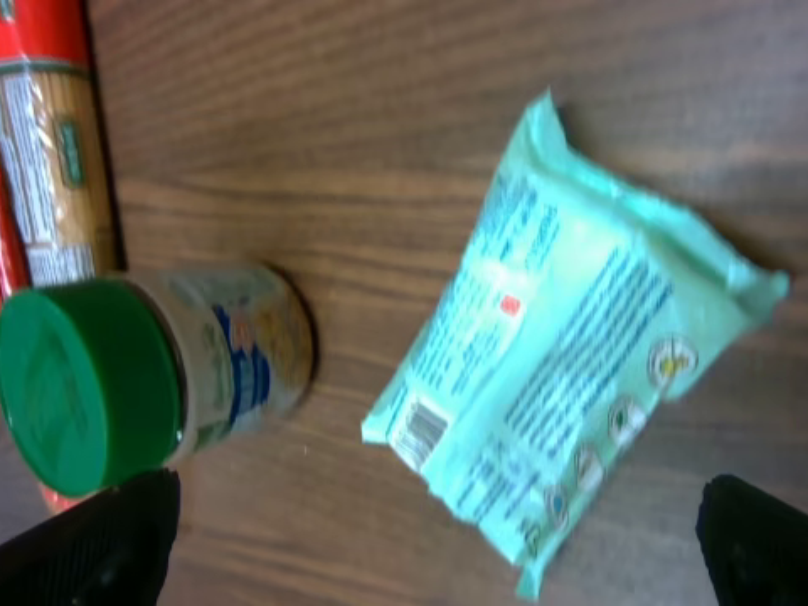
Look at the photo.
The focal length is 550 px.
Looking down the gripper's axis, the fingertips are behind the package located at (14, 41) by 19.3 cm.
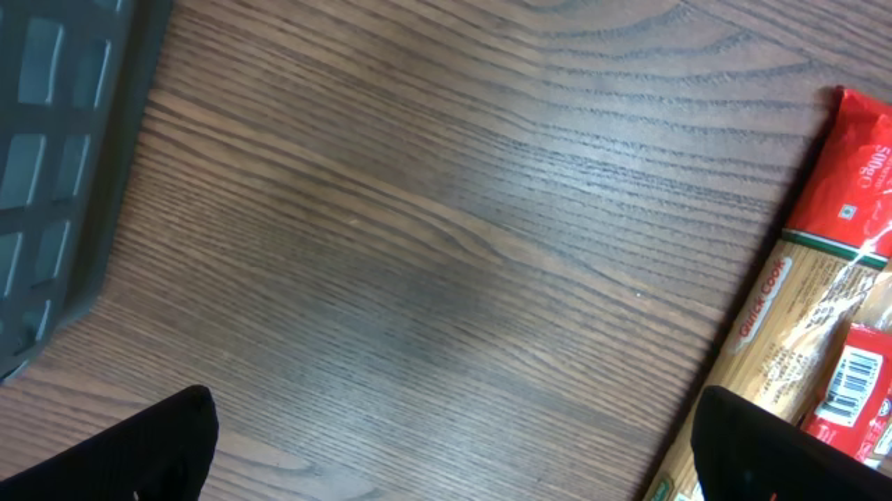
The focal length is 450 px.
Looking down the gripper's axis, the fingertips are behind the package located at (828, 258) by 10.5 cm.
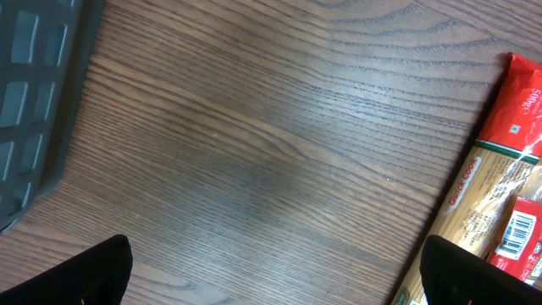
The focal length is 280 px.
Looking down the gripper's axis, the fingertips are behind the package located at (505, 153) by 10.5 cm.
